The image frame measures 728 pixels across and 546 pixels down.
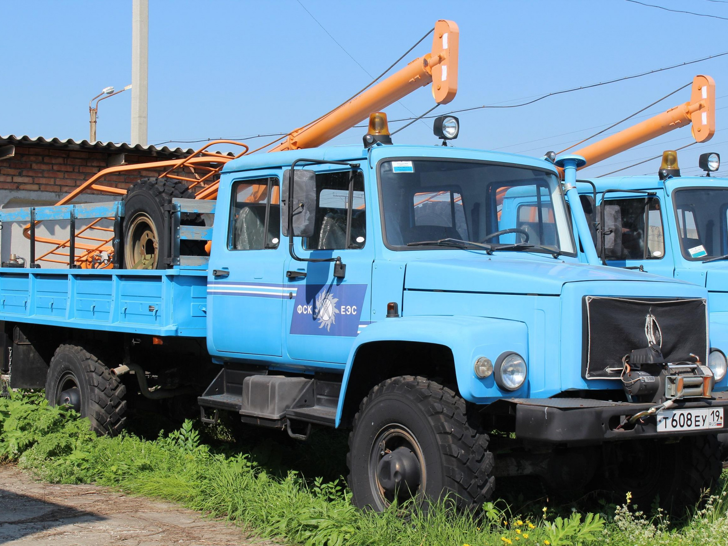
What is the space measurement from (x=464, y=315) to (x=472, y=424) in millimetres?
635

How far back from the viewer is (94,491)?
6490 millimetres

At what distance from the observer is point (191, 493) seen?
19.8 feet

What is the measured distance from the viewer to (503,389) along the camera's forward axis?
14.6ft

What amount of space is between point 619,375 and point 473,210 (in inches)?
58.6

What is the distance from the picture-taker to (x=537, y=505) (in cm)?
565

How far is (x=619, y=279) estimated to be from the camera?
15.4 feet

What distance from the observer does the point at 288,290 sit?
597 cm

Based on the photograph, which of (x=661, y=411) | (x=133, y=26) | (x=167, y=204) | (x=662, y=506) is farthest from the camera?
(x=133, y=26)

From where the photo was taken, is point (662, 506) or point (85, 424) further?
point (85, 424)

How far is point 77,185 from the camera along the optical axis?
1159 cm

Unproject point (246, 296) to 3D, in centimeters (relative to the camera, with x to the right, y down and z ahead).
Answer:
(-82, 16, 625)

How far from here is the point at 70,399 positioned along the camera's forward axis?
7937mm

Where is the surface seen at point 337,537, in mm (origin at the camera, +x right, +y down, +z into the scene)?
(-134, 1363, 4594)

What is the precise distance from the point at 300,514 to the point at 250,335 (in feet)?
5.05

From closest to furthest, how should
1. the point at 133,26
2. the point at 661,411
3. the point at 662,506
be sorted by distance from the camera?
1. the point at 661,411
2. the point at 662,506
3. the point at 133,26

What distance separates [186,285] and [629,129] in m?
5.05

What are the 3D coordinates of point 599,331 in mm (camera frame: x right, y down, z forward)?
(1199, 296, 4528)

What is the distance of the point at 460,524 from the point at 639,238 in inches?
150

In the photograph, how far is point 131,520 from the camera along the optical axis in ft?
18.4

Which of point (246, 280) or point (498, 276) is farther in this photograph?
point (246, 280)

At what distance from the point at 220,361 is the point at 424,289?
2.23m

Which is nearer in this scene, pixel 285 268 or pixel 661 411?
pixel 661 411
